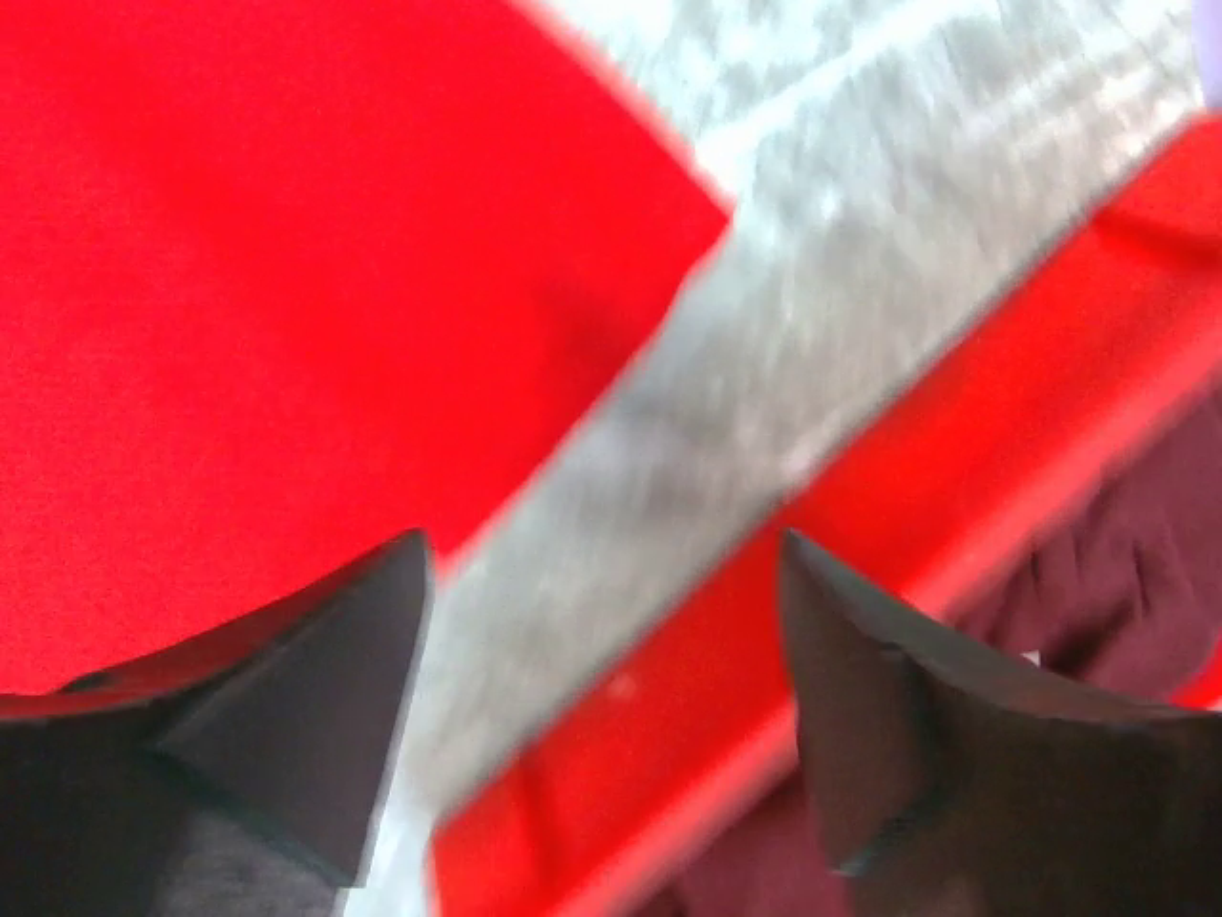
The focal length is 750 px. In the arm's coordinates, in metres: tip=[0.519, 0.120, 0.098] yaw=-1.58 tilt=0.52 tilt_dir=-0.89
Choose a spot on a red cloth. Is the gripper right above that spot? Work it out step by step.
Red cloth: pixel (333, 253)
Where the gripper would land: (496, 386)
Error right in the picture ≈ -0.035 m
Error up in the picture ≈ 0.042 m
Picture right, in the arm's axes = (cos(yaw), sin(yaw)) = (cos(-1.58), sin(-1.58)) = (-0.009, -1.000)
Picture up, in the arm's axes = (-sin(yaw), cos(yaw)) = (1.000, -0.009)
Move = error right × picture right + error up × picture up = -0.035 × (-0.009, -1.000) + 0.042 × (1.000, -0.009) = (0.042, 0.035) m
Goal = tip + move = (0.519, 0.120) + (0.042, 0.035) = (0.561, 0.155) m
Distance to move = √(0.042² + 0.035²) = 0.055 m
Lined up (within 0.02 m)? 0.055 ≥ 0.02, so no
